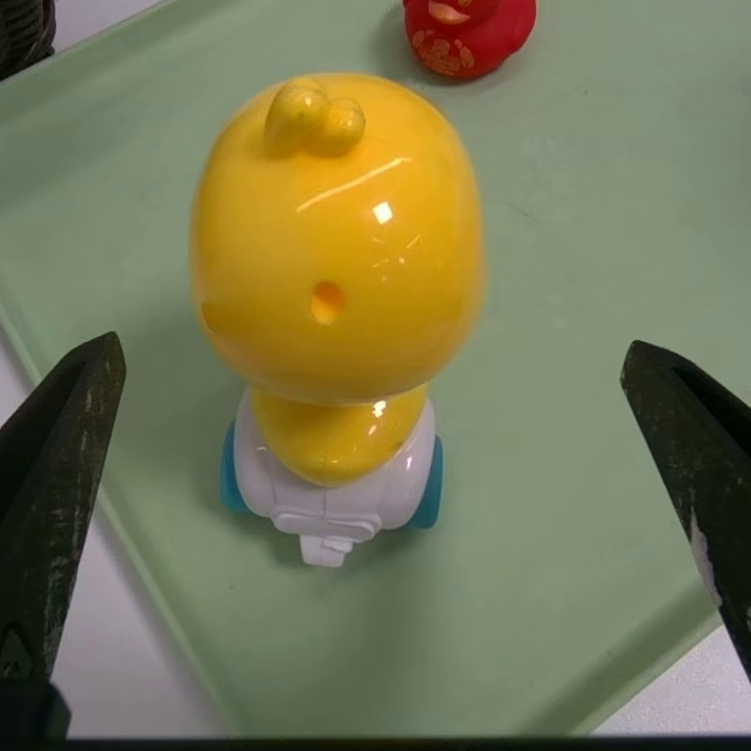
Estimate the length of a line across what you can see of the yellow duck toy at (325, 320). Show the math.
Real size ≈ 4.2 cm
Endpoints: (202, 325), (476, 314)
Size in the image = √((476 − 202)² + (325 − 314)²) = 274 px
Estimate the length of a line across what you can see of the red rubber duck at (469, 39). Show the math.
Real size ≈ 4.1 cm
Endpoints: (409, 39), (526, 39)
Size in the image = 526 − 409 = 117 px
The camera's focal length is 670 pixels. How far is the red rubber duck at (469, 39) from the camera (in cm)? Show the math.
Distance = focal length × real size / size in the image = 670 × 4.1 / 117 = 23.5 cm
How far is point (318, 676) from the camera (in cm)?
17.2
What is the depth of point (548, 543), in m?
0.182
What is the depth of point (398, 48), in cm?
24.8
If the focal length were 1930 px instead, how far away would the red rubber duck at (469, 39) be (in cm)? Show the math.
Distance = focal length × real size / size in the image = 1930 × 4.1 / 117 = 67.6 cm
